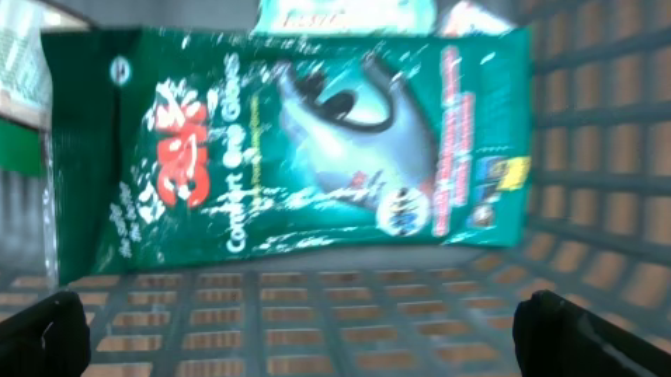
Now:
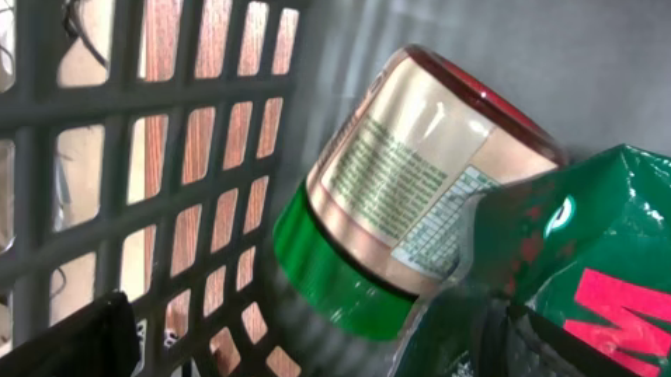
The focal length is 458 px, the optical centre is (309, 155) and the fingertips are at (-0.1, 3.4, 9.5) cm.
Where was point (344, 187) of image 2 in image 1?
out of view
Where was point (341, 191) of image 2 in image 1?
out of view
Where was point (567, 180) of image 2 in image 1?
[109, 39]
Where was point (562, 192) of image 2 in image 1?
[110, 47]
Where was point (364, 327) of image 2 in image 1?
[13, 158]
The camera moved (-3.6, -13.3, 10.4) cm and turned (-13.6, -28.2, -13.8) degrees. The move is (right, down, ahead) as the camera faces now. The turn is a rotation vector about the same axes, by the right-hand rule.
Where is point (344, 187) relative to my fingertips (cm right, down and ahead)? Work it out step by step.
Match in image 1: out of view, so can't triangulate
Depth ≈ 14.3 cm
Right of the camera = (x - centre x) · depth / focal length = (344 - 309) · 14.3 / 458 = 1.1 cm
Down from the camera = (y - centre y) · depth / focal length = (187 - 155) · 14.3 / 458 = 1.0 cm
Offset = (right, down, depth) - fingertips = (1.1, 1.0, 14.3) - (-0.1, 3.4, 9.5) = (1.2, -2.4, 4.8) cm
Between the fingers? no
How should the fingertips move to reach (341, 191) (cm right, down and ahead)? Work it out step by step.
Match in image 1: out of view, so can't triangulate
Depth ≈ 14.3 cm
Right of the camera = (x - centre x) · depth / focal length = (341 - 309) · 14.3 / 458 = 1.0 cm
Down from the camera = (y - centre y) · depth / focal length = (191 - 155) · 14.3 / 458 = 1.1 cm
Offset = (right, down, depth) - fingertips = (1.0, 1.1, 14.3) - (-0.1, 3.4, 9.5) = (1.1, -2.3, 4.8) cm
Between the fingers? no
